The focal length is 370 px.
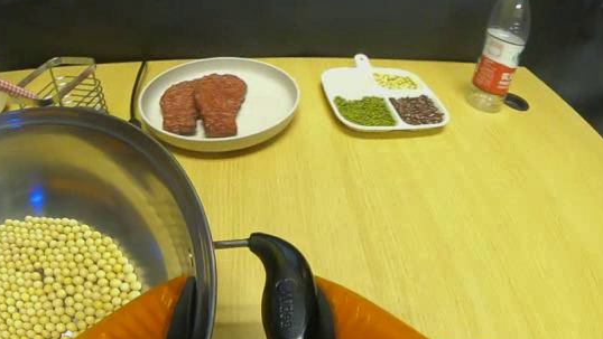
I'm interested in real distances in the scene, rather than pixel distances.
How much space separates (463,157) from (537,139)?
15.7 centimetres

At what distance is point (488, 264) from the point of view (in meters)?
0.30

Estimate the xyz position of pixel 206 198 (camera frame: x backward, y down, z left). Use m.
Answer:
(-0.341, 0.033, 0.091)

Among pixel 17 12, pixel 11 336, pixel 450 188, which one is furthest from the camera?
pixel 17 12

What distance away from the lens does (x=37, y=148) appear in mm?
200

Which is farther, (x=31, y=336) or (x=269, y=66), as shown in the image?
(x=269, y=66)

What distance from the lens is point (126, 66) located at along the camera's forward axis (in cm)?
51.5

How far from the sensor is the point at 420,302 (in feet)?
0.88

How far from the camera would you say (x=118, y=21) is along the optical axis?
1.591 feet

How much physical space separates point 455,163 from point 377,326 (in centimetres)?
34.4

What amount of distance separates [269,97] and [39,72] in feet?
0.98

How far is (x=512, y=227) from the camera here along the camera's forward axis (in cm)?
32.9

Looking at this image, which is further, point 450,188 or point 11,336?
point 450,188

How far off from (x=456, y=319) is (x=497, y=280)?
62mm

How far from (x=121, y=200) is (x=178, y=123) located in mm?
209

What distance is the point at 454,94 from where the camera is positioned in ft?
1.71

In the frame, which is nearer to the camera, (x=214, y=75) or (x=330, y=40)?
(x=214, y=75)

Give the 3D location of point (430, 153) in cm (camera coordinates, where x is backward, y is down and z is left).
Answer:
(-41.4, -1.8, -15.7)

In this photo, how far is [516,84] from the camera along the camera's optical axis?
566 mm

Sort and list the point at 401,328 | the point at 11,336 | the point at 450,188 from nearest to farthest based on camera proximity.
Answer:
the point at 401,328, the point at 11,336, the point at 450,188

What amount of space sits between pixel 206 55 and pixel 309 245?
0.41 metres

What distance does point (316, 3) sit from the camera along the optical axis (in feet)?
1.69

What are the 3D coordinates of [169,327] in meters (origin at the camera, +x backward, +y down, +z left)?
(-0.098, 0.058, 0.039)
